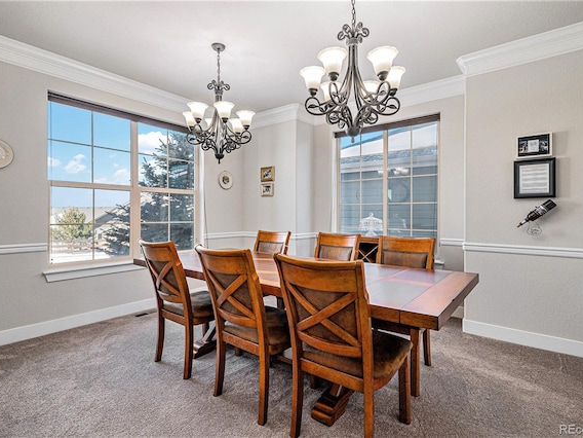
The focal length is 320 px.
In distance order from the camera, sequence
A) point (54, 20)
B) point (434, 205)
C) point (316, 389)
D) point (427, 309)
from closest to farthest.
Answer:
1. point (427, 309)
2. point (316, 389)
3. point (54, 20)
4. point (434, 205)

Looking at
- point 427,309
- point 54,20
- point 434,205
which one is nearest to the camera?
point 427,309

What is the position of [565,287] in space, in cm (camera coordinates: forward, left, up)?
(259, -228, -57)

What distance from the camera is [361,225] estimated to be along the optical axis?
4282mm

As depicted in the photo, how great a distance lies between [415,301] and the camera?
4.91ft

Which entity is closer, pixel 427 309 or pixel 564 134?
pixel 427 309

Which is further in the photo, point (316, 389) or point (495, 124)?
point (495, 124)

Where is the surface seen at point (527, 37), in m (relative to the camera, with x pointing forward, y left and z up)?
(2.63, -1.99, 1.53)

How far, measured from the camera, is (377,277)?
2067 mm

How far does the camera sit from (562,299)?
2.59 m

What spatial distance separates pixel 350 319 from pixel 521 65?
286 cm

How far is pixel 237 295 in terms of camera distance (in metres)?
1.78

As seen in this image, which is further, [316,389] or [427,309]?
[316,389]

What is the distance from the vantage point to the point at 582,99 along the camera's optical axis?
2.50 m

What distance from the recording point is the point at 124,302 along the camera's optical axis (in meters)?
3.60

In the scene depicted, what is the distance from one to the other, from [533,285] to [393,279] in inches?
65.0

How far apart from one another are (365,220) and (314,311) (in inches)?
116

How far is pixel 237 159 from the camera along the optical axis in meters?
4.89

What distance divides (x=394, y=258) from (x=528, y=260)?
4.07ft

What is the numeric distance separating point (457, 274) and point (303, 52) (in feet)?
7.42

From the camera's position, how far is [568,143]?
255 centimetres

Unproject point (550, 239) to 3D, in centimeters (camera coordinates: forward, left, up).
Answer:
(263, -219, -17)

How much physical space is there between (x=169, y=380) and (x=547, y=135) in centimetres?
351
